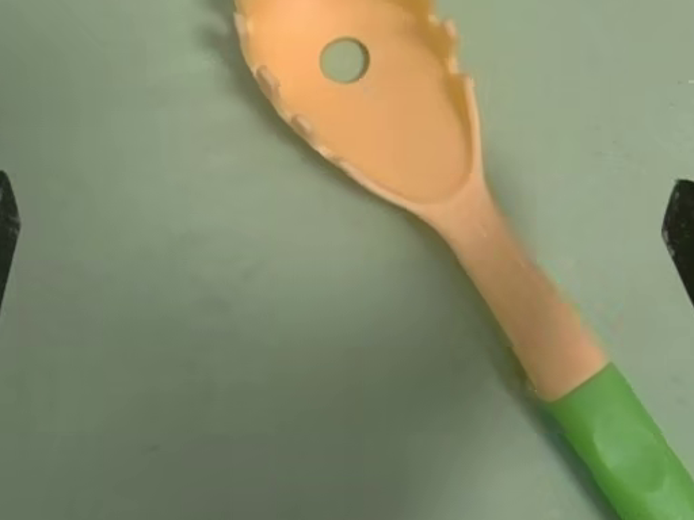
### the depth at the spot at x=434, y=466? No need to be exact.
0.17m

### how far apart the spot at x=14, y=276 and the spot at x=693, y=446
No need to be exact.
0.14m

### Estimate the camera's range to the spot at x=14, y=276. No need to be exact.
0.17m

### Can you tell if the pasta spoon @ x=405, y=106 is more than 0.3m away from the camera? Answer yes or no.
no

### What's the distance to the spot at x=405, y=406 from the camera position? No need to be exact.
0.17m

